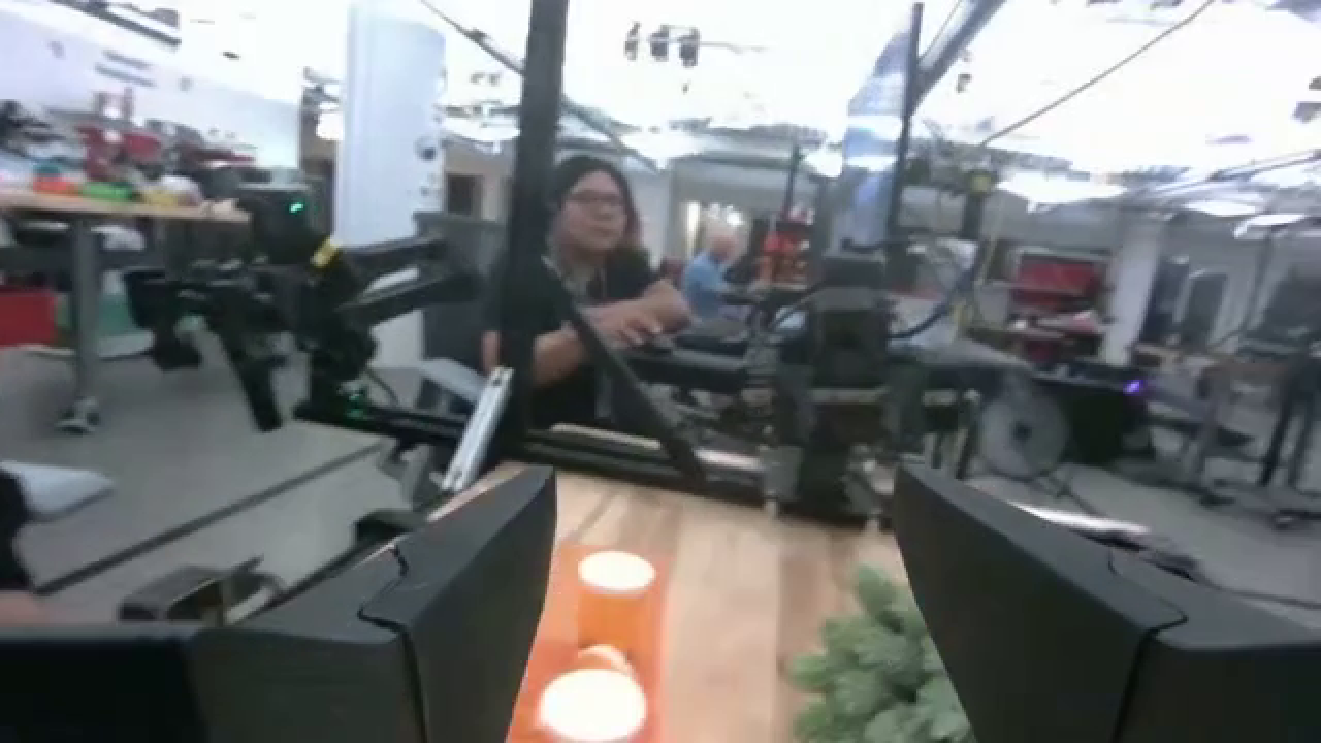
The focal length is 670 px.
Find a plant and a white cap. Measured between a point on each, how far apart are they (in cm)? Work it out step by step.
Plant: pixel (888, 702), depth ≈ 27.0 cm
White cap: pixel (593, 700), depth ≈ 29.2 cm
Offset in the image plane ≈ 12.3 cm
Depth offset = 29.2 - 27.0 = 2.2 cm
Straight-line distance = √(offset in the image plane² + depth offset²) = √(12.3² + 2.2²) = 12.5 cm
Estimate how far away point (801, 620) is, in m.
0.515
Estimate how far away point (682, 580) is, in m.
0.551
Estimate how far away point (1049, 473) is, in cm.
386.4
